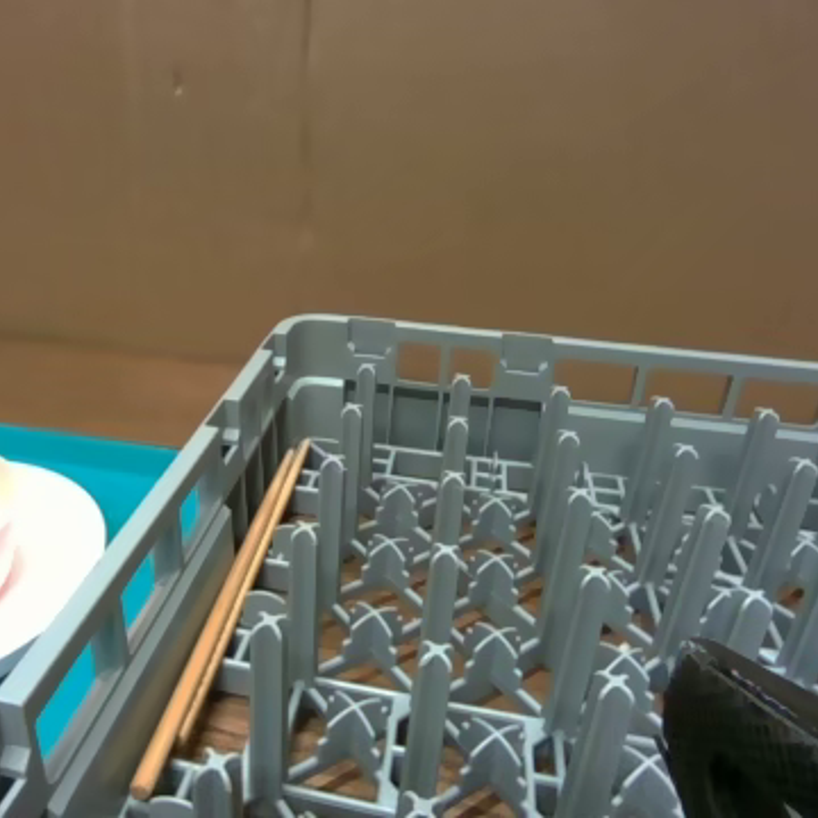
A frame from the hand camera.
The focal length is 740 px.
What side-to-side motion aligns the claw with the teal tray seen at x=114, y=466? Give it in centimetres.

Left: 13.0 cm.

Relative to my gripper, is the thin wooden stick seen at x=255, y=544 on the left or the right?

Left.

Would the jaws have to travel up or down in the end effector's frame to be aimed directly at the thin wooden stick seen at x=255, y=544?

Down.

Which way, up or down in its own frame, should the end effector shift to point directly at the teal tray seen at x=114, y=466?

Down.

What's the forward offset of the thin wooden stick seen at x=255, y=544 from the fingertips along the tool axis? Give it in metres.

0.225 m.

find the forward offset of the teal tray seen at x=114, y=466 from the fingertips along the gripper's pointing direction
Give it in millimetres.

347 mm.

